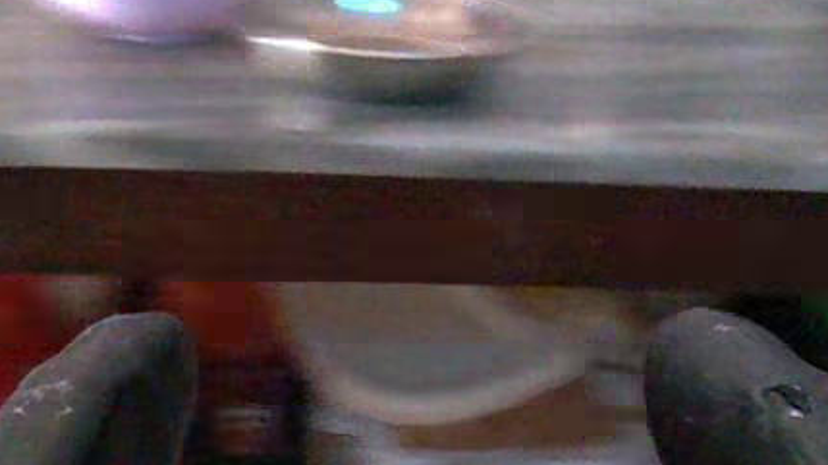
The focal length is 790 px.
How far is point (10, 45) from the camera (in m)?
0.40
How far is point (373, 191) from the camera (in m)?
0.34
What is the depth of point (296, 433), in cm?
100.7
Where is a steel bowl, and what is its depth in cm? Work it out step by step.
Location: (435, 31)
Endpoints: (247, 29), (519, 50)
Size in the image = sqrt((519 - 247)^2 + (50 - 29)^2) = 273 px
Real size: about 14.7 cm
Distance = focal length * real size / size in the image = 790 * 14.7 / 273 = 42.5 cm
